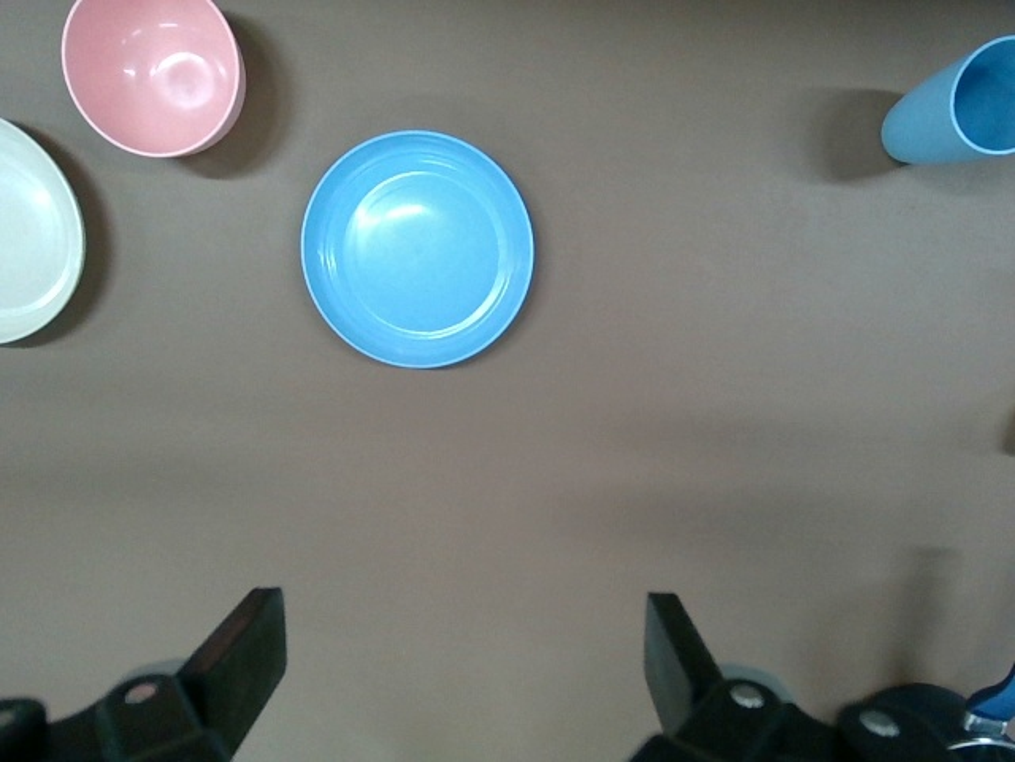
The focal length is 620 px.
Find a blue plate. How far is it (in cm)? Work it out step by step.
Position in the image: (419, 248)
Endpoints: (417, 130), (417, 369)
Size in pixels = 369 - 130 = 239 px
Physical size: about 20.2 cm
Depth = focal length * physical size / size in pixels = 620 * 20.2 / 239 = 52.4 cm
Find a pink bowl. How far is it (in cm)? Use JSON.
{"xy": [151, 75], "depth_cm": 50.5}
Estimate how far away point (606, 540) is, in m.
0.591
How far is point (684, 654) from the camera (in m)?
0.119
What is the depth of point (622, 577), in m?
0.598
